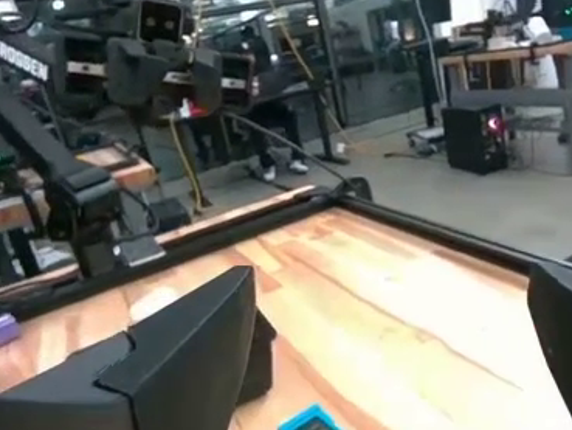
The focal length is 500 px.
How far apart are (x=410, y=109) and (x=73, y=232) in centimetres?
460.7

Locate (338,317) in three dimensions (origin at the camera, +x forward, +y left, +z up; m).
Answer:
(0.507, -0.054, -0.103)

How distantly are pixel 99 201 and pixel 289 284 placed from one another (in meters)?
0.282

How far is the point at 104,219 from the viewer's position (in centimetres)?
71.6

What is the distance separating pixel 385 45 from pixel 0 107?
14.690ft

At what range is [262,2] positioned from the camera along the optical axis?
176.36 inches

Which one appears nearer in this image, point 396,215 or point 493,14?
point 396,215

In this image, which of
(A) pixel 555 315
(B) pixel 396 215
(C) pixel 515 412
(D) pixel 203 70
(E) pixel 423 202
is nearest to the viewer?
(A) pixel 555 315

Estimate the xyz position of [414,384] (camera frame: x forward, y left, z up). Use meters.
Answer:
(0.382, -0.100, -0.131)

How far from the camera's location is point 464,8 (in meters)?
4.122

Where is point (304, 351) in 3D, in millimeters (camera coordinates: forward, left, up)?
(466, -18, -125)

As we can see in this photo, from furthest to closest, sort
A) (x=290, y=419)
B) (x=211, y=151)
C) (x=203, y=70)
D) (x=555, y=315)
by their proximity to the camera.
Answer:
(x=211, y=151) > (x=203, y=70) > (x=290, y=419) > (x=555, y=315)

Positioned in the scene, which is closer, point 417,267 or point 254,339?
point 254,339

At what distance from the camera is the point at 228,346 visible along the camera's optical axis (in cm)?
9.2

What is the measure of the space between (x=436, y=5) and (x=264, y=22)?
152.4 cm

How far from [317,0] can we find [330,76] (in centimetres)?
68.4

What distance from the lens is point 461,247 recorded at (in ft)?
1.893

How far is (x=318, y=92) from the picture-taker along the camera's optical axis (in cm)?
455.2

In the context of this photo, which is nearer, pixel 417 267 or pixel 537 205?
pixel 417 267

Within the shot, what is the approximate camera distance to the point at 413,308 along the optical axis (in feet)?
1.590

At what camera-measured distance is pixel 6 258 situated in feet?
8.232

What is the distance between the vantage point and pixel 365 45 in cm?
467.3

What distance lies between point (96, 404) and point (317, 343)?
1.409 ft
